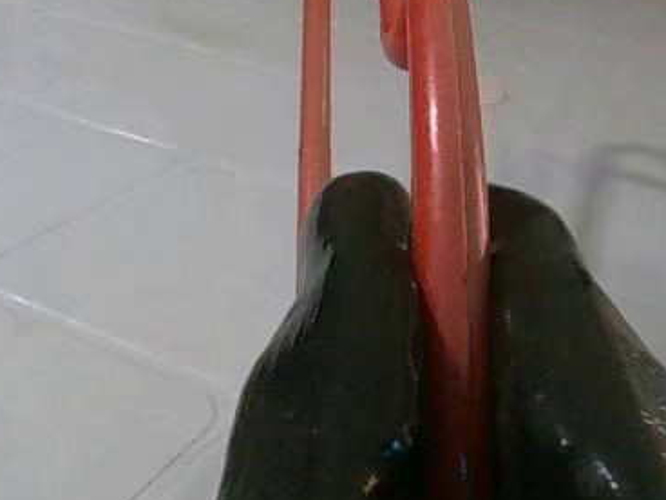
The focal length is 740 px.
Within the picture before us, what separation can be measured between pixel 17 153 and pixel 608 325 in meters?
0.30

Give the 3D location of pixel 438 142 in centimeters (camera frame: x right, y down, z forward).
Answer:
(1.1, -1.2, 7.7)

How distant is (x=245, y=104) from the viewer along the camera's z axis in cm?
38.2

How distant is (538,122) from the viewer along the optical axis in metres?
0.40

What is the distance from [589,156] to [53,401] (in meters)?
0.27

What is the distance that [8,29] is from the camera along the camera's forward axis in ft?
1.44

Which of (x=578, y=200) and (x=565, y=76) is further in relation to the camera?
(x=565, y=76)

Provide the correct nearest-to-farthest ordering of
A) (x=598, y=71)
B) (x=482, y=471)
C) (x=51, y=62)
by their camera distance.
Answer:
(x=482, y=471) < (x=51, y=62) < (x=598, y=71)

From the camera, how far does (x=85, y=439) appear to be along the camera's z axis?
0.20m

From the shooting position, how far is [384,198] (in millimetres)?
82

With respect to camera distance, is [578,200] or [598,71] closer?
[578,200]

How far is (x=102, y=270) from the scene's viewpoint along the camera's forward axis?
26.1 cm

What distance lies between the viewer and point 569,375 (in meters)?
0.06

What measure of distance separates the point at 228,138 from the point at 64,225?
3.78 inches

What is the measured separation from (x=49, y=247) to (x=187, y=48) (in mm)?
211

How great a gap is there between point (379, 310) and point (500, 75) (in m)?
0.42

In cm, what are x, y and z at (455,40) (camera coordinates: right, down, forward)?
(1.4, -2.4, 8.2)

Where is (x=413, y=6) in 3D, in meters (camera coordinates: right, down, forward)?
(0.010, -0.029, 0.085)

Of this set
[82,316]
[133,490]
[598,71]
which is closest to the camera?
[133,490]

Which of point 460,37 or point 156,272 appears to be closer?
point 460,37

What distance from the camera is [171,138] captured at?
1.130 ft

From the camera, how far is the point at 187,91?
1.275 ft

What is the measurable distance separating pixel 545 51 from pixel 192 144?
28.9cm
